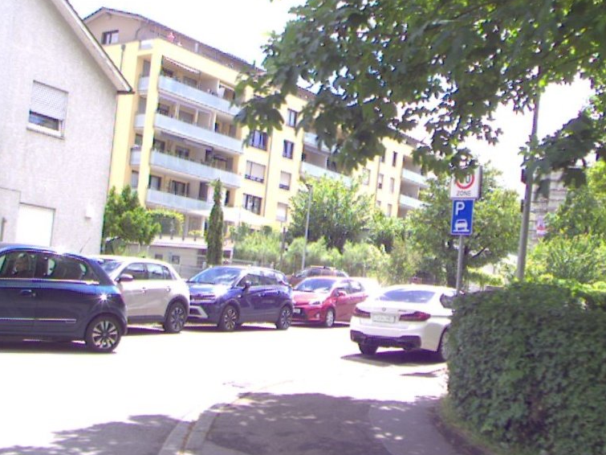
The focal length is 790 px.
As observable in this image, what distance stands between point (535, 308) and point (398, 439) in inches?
68.5

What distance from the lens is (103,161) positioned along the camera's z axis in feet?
78.3

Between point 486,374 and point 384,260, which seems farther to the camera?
point 384,260

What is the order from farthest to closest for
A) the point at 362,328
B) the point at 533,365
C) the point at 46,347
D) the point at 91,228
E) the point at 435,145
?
1. the point at 91,228
2. the point at 362,328
3. the point at 46,347
4. the point at 435,145
5. the point at 533,365

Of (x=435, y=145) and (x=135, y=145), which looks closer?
(x=435, y=145)

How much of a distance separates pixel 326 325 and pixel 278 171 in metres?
48.8

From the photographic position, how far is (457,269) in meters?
41.3

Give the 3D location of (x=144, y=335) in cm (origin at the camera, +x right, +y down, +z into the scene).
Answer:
(-334, 219, 1661)

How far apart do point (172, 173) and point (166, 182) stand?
264cm

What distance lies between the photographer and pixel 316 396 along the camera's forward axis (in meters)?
9.53

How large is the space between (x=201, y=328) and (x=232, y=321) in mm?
1394

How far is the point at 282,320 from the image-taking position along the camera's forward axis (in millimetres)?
20948

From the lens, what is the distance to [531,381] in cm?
644

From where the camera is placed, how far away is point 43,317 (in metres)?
11.8

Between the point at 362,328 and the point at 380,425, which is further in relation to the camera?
the point at 362,328

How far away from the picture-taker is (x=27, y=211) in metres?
21.8

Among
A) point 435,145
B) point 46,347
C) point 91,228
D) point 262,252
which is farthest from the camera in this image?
point 262,252

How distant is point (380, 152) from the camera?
9075mm

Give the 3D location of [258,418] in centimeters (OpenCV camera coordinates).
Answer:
(-44, 182, 775)

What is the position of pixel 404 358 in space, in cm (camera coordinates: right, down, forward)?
(212, 263, 1641)

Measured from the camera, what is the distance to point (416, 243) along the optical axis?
139 ft

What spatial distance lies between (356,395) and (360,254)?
35.1 meters

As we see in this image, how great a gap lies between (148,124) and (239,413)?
5375 cm
